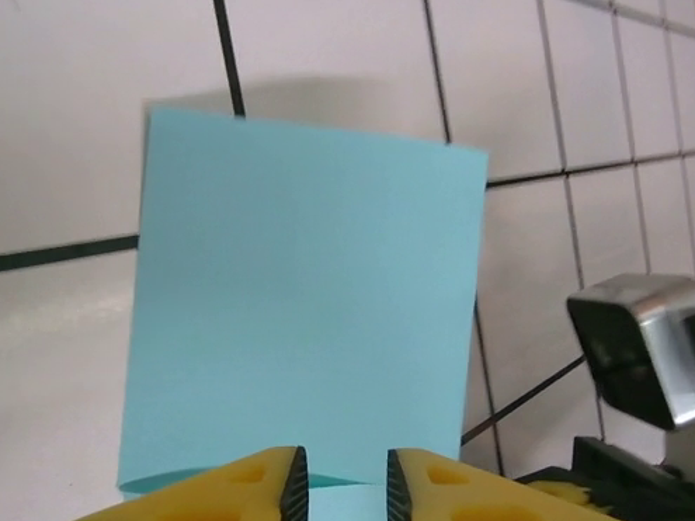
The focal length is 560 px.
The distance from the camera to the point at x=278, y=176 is 15.2 cm.
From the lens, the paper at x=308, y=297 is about 15.3 cm away.
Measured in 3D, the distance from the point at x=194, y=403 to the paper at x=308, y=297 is 4.2 cm.
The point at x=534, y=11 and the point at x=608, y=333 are 19.3 cm apart.
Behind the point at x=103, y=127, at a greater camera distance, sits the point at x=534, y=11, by 15.4 cm.
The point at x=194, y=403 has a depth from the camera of 14.6 cm.
